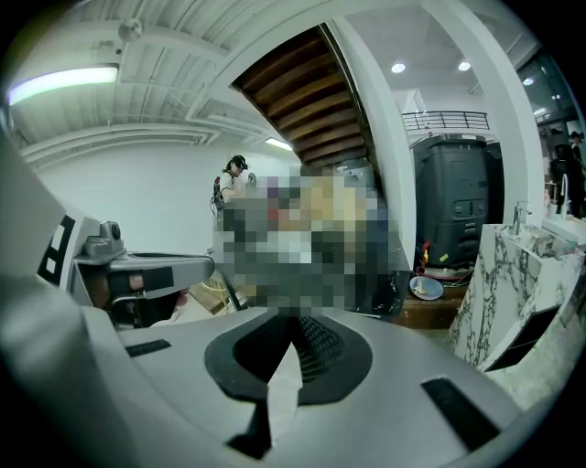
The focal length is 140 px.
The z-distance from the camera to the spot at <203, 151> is 2.21 meters.
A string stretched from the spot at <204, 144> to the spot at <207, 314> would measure 2.95 meters.
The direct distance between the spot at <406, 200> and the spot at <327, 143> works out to 2.06 meters.
